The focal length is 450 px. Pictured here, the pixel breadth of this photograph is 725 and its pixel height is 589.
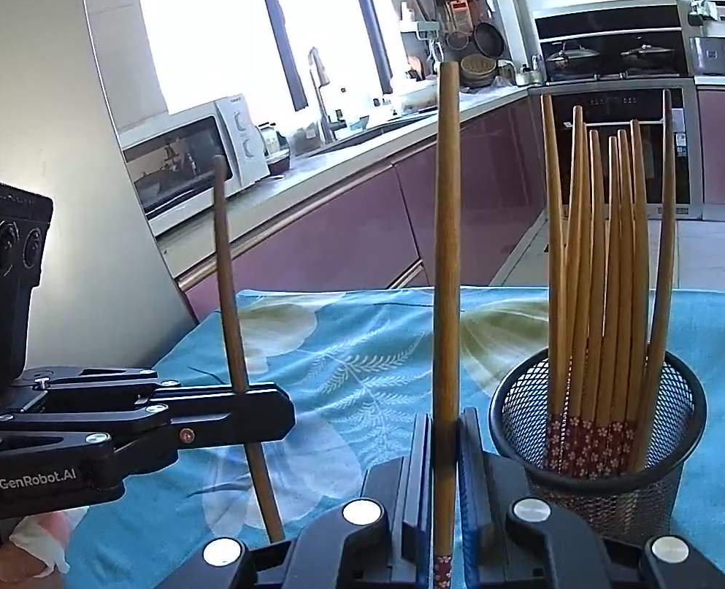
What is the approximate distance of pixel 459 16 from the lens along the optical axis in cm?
243.3

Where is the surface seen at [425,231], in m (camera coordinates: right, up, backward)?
(0.196, 0.200, -1.407)

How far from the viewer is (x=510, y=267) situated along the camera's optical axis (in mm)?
2034

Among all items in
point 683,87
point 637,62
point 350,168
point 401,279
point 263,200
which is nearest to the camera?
point 263,200

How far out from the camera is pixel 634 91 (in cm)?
181.3

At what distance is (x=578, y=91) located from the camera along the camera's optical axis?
1.995 meters

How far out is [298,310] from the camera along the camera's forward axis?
53.7 centimetres

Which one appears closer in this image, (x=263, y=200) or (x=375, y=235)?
(x=263, y=200)

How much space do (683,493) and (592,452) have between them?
0.082 meters

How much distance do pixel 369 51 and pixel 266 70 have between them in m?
0.836

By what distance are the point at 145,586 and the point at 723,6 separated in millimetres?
3162

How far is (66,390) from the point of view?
157mm

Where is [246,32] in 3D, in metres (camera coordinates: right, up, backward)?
(-0.529, 1.088, -1.612)

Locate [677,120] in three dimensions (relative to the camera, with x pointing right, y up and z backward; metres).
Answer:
(1.533, 0.917, -1.726)

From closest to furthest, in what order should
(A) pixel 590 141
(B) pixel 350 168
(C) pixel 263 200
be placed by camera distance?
(A) pixel 590 141
(C) pixel 263 200
(B) pixel 350 168

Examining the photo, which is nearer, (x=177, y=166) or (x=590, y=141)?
(x=590, y=141)

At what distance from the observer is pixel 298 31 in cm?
185.6

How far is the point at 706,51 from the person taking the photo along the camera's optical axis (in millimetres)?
1533

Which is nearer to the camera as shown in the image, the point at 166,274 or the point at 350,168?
the point at 166,274

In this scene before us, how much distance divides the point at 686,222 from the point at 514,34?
1606 mm

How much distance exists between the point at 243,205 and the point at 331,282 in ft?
0.917

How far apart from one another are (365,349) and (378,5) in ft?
7.960

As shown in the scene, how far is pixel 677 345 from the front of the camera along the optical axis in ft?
0.910
